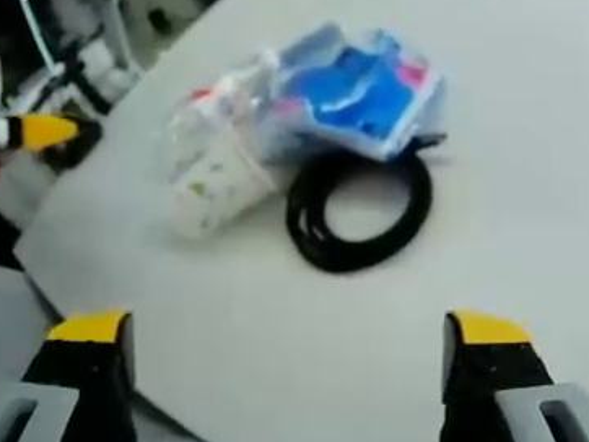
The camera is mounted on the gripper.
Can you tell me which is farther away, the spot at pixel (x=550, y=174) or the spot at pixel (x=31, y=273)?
spot at pixel (x=31, y=273)
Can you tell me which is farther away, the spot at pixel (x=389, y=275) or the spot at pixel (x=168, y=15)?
spot at pixel (x=168, y=15)
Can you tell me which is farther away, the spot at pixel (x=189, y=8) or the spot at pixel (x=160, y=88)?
spot at pixel (x=189, y=8)
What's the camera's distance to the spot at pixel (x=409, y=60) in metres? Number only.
0.307
